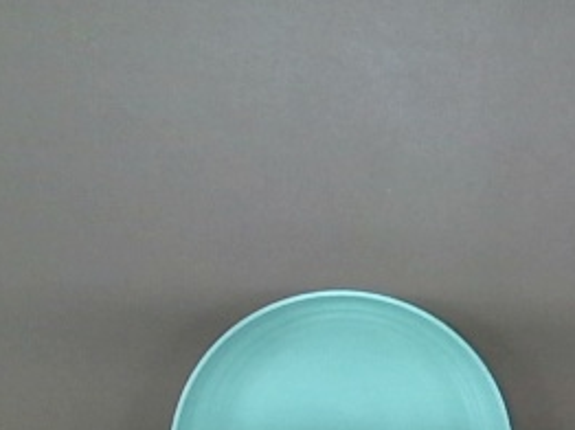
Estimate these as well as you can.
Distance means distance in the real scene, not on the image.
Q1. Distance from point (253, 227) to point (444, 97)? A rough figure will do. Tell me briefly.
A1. Straight line: 13 cm.

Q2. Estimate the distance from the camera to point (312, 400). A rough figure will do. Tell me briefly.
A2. I'd say 51 cm.

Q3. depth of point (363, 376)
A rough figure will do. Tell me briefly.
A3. It's about 50 cm away.

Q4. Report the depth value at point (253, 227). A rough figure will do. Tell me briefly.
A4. Its depth is about 51 cm.

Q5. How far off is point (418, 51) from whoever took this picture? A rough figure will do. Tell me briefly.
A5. 49 cm.

